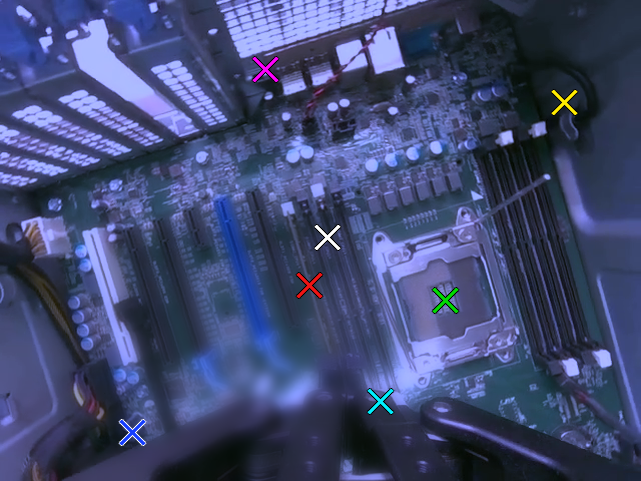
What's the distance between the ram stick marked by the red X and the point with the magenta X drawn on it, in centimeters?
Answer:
13.0 centimetres
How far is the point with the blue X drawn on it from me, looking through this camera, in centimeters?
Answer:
24.8 centimetres
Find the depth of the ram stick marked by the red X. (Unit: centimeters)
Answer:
25.0 centimetres
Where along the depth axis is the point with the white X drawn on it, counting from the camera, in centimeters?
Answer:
24.9 centimetres
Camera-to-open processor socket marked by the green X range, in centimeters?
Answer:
25.0 centimetres
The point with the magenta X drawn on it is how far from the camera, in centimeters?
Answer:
22.4 centimetres
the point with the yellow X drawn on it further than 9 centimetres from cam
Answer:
yes
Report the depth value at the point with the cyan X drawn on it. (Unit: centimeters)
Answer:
10.9 centimetres
